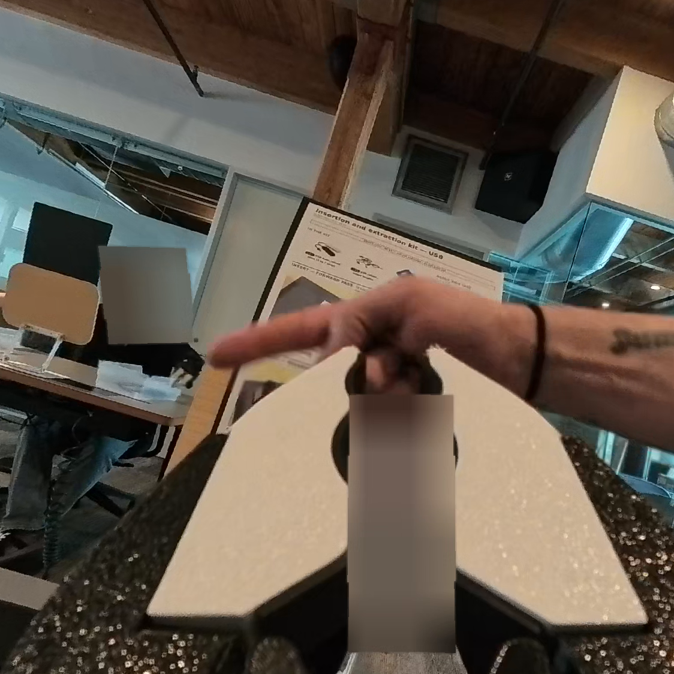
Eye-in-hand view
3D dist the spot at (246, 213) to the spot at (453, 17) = 211 centimetres
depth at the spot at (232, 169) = 419 centimetres
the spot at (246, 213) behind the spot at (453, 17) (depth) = 139 centimetres
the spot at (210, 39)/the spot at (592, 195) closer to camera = the spot at (592, 195)
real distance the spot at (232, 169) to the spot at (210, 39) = 99 centimetres
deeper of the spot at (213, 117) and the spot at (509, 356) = the spot at (213, 117)
